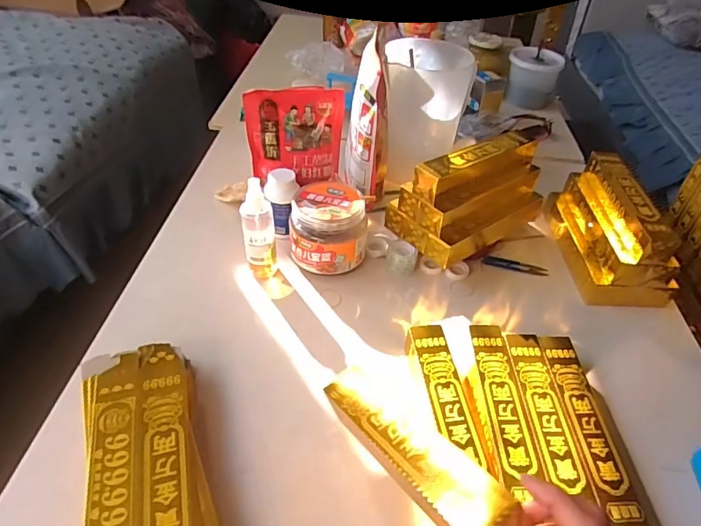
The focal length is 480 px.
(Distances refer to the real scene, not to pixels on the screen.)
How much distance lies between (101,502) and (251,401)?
173 mm

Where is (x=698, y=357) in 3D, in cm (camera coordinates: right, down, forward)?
(48.7, 13.2, 62.9)

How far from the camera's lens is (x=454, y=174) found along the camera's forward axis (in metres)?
0.638

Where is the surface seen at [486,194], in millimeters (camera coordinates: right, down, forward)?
(203, -102, 694)

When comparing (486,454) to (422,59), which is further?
(422,59)

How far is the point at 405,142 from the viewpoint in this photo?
82.2 cm

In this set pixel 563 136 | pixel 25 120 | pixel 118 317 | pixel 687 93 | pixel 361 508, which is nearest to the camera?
pixel 361 508

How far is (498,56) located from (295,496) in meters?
1.107

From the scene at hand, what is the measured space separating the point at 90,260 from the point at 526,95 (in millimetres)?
1144

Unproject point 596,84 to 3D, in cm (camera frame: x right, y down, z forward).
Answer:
(102.2, -73.9, 190.0)

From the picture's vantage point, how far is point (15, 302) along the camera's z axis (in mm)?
1064

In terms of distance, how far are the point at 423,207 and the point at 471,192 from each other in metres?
0.081

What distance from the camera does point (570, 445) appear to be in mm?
478

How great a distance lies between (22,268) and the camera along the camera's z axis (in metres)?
1.068

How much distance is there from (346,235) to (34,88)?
1051mm

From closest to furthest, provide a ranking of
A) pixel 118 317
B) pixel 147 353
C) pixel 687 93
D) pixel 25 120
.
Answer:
pixel 147 353, pixel 118 317, pixel 25 120, pixel 687 93

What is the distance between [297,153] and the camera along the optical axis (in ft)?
2.481

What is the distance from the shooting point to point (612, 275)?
655mm

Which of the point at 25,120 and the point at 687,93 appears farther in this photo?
the point at 687,93

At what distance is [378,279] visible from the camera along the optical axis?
0.706 metres

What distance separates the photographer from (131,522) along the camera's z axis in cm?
42.2

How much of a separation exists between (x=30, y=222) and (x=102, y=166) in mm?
274

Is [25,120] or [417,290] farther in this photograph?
[25,120]
